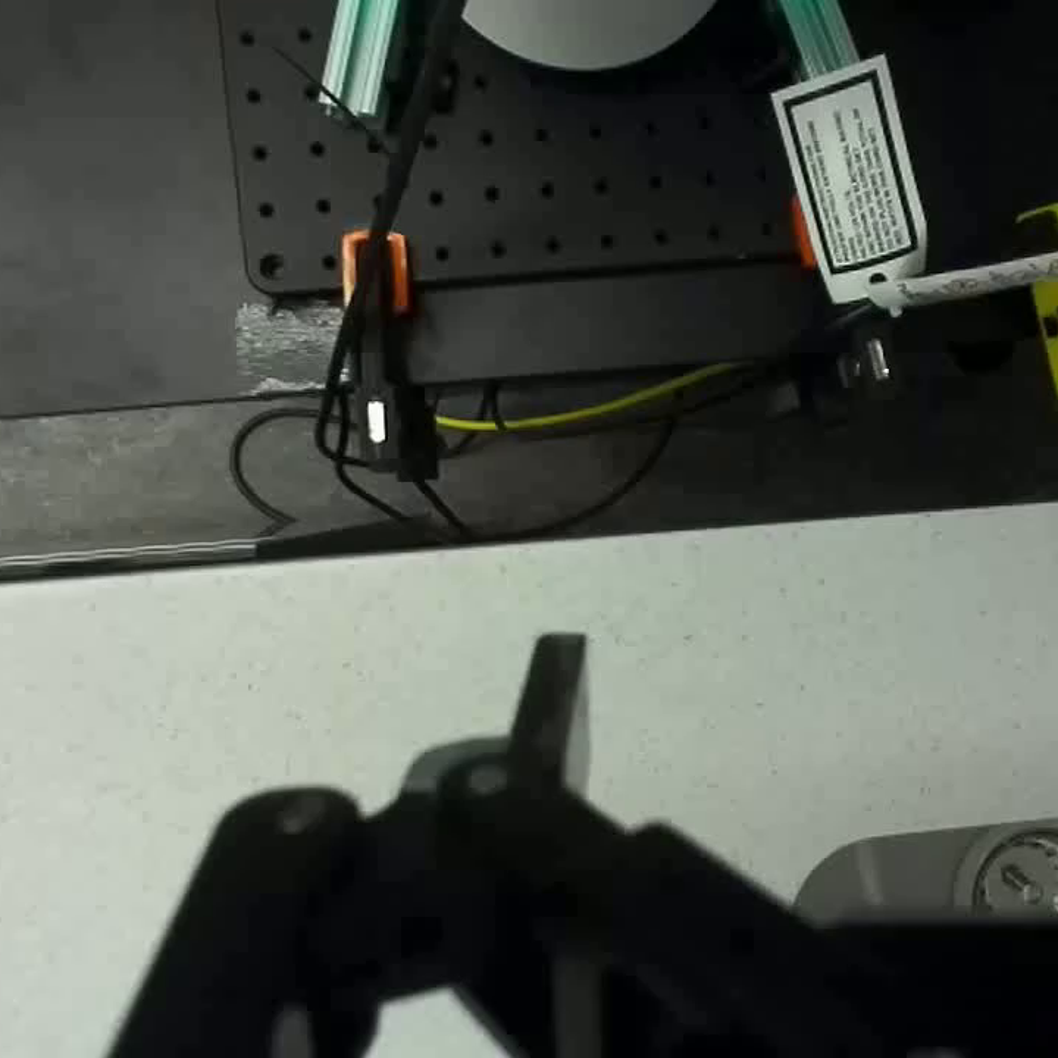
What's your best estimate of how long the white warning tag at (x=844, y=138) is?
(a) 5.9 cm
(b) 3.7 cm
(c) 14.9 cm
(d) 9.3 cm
d
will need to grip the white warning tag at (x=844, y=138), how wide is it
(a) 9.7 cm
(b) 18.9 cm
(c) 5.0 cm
c
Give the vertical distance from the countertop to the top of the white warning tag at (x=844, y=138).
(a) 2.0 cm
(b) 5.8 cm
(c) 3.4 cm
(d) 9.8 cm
b
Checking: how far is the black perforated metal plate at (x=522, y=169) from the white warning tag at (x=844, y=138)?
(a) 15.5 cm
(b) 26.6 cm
a
